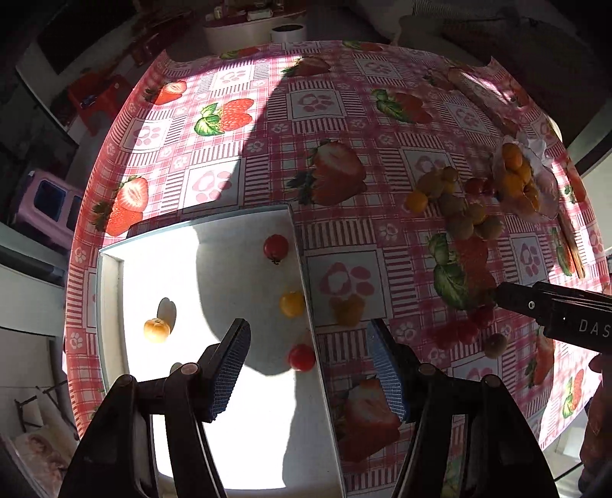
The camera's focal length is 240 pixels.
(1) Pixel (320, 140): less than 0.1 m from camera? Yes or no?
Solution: no
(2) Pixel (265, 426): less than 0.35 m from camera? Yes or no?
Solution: yes
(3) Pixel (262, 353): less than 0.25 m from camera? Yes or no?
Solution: yes
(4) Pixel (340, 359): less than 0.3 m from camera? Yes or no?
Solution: yes
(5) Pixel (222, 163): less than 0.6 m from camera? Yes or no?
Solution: yes
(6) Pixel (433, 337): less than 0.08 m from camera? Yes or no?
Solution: no
